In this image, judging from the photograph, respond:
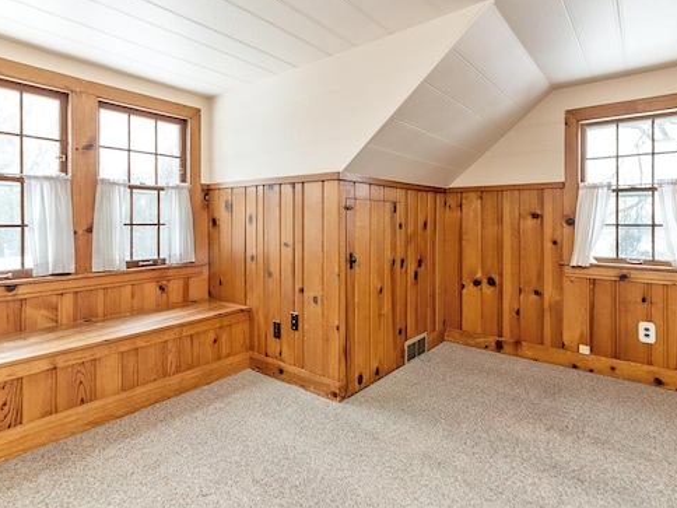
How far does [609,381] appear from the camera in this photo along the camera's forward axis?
9.07 ft

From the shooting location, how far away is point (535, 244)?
323 cm

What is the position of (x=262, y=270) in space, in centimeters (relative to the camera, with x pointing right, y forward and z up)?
(-60, 303, -13)

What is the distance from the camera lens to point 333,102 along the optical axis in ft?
8.27

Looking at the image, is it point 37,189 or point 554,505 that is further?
point 37,189

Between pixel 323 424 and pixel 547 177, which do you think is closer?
pixel 323 424

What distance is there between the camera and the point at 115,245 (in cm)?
280

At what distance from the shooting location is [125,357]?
95.0 inches

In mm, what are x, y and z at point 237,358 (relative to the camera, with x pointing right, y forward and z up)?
(-807, 3058, -842)

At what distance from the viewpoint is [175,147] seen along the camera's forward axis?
10.8 feet

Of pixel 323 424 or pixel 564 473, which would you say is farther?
pixel 323 424

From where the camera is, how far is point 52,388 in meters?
2.13

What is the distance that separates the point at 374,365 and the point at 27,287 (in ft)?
7.74

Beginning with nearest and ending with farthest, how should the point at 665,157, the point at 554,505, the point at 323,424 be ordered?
the point at 554,505
the point at 323,424
the point at 665,157

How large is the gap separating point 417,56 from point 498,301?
230cm

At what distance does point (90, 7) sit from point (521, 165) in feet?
10.6

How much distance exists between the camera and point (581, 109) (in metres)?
2.94

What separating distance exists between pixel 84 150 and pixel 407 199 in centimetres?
244

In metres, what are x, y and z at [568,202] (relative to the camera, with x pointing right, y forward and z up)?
(1.91, 3.02, 0.43)

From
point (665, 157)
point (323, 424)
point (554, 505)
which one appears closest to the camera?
point (554, 505)

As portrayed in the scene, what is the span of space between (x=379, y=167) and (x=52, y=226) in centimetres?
223

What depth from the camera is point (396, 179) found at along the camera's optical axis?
301 centimetres

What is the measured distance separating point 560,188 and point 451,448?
90.5 inches
